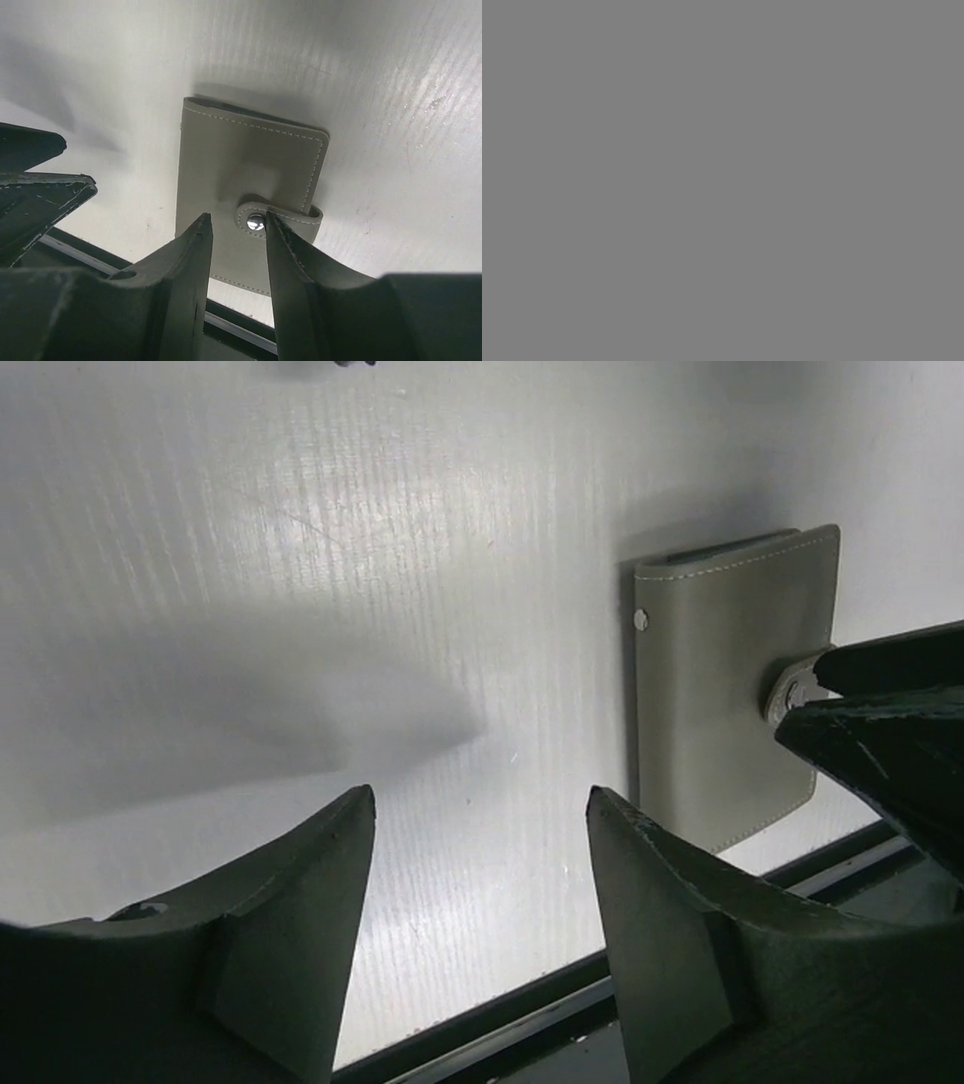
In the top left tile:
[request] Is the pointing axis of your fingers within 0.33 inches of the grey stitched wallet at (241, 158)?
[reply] no
